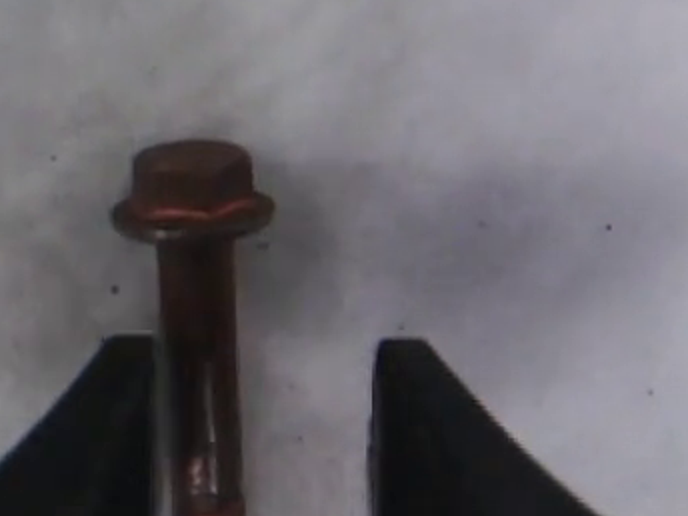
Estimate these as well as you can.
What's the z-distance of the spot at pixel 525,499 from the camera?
approx. 8.5 centimetres

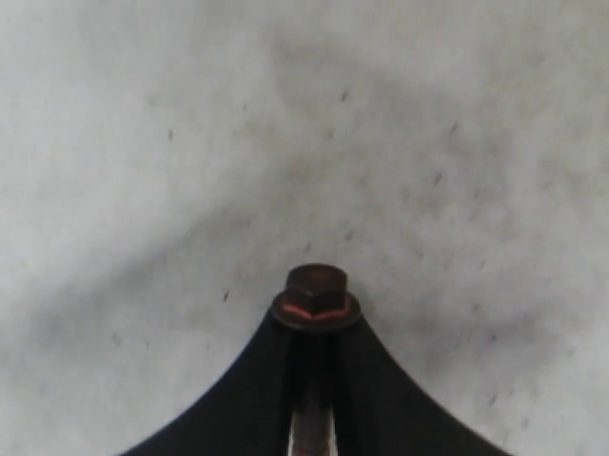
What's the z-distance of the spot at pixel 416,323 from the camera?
approx. 13.2 centimetres

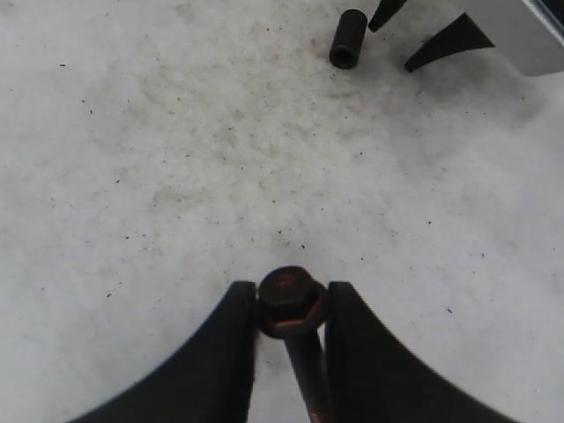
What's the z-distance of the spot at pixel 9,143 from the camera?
approx. 21.0 centimetres

